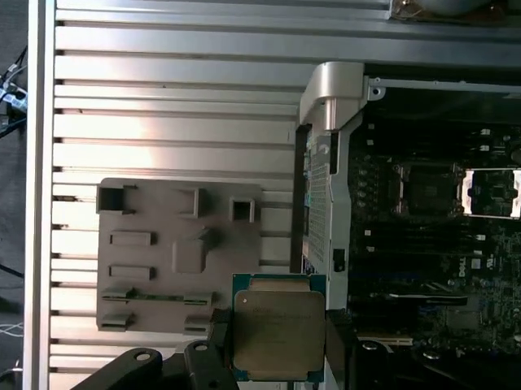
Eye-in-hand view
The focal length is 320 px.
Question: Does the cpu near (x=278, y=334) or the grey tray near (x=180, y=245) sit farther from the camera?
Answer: That would be the grey tray.

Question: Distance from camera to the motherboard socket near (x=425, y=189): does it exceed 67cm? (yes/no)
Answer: no

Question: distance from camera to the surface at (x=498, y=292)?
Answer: Estimated at 42.9cm.

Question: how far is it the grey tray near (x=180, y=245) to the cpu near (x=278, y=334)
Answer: Looks like 17.3cm.

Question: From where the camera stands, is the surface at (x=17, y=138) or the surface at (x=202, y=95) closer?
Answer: The nearer one is the surface at (x=202, y=95).

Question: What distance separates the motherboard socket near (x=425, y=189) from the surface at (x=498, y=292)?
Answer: Somewhere around 17.3cm.

